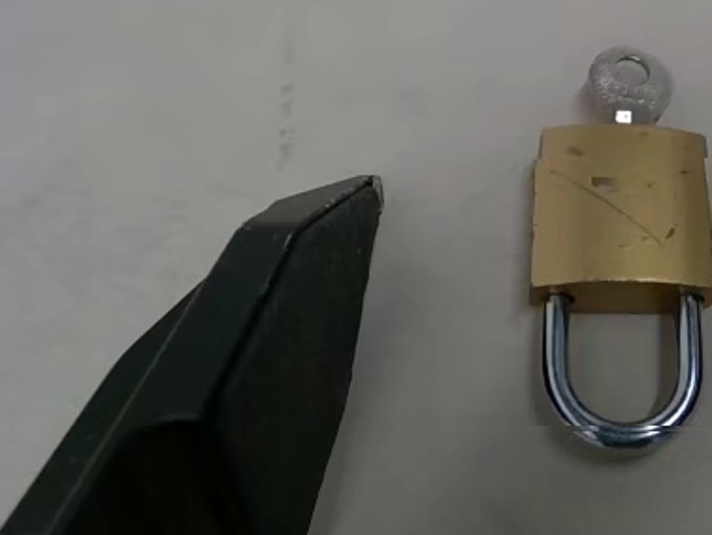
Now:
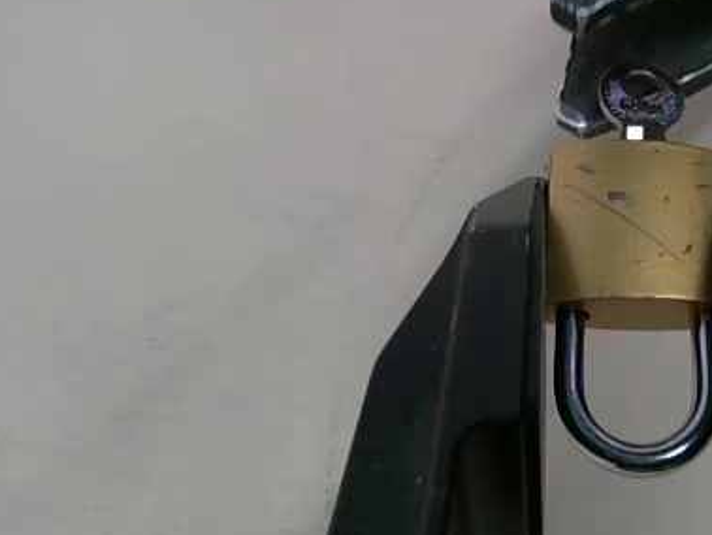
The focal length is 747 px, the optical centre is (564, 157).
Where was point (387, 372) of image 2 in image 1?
on the gripper
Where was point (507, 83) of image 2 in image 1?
out of view
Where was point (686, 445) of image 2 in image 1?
on the gripper
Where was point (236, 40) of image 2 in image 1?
out of view
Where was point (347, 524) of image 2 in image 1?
on the gripper
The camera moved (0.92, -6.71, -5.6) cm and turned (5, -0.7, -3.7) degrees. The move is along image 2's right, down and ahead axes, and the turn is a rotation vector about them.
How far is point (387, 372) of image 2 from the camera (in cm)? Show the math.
Match in image 1: it moves with the camera, so can't triangulate
Depth: about 6.5 cm
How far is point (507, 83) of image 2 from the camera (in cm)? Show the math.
Match in image 1: out of view, so can't triangulate
Depth: about 23.2 cm
